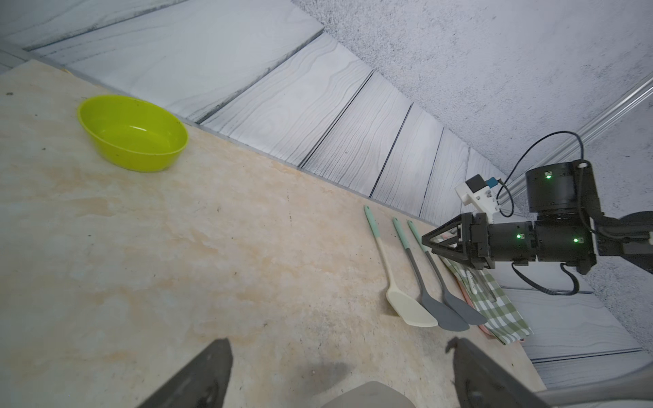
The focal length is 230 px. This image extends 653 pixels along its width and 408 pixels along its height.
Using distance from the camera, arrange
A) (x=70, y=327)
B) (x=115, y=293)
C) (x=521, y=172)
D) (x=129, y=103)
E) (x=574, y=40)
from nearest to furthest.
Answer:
(x=70, y=327)
(x=115, y=293)
(x=129, y=103)
(x=574, y=40)
(x=521, y=172)

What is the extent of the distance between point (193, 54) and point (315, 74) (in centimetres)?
20.4

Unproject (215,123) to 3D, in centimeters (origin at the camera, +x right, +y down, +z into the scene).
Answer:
(-22.7, -16.6, 43.7)

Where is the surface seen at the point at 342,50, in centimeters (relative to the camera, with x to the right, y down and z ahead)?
(1.6, -29.2, 43.0)

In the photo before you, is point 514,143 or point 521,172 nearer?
point 514,143

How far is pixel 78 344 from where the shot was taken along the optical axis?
7.68 inches

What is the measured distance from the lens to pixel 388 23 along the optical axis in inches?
16.60

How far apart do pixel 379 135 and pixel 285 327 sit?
44.6cm

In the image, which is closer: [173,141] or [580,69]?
[173,141]

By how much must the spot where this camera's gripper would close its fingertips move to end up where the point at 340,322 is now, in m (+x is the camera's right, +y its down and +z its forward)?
(0.009, 0.105, 0.260)

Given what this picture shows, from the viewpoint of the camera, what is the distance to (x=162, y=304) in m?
0.244

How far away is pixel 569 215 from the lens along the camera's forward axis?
0.968 ft

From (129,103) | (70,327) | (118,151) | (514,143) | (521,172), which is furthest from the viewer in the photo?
(521,172)

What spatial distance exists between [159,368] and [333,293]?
0.234 metres

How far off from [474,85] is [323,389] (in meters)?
0.642

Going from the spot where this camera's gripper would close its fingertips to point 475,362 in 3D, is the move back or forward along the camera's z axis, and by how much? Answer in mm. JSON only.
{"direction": "back", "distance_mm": 17}

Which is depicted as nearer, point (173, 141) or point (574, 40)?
point (173, 141)

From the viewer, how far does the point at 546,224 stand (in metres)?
0.312

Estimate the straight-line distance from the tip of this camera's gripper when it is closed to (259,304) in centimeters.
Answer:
23.6

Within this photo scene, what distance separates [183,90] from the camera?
39.1 cm

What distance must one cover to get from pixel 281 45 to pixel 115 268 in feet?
1.279

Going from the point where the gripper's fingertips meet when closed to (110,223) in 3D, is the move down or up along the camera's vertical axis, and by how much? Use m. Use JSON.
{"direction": "up", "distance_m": 0.043}

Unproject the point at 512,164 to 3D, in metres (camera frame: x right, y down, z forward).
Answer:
(0.563, -0.153, 0.722)

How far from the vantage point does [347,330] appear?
35.4cm

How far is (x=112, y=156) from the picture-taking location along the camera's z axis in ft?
0.936

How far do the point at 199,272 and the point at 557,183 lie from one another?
474 mm

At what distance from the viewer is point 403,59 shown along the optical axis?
1.533 feet
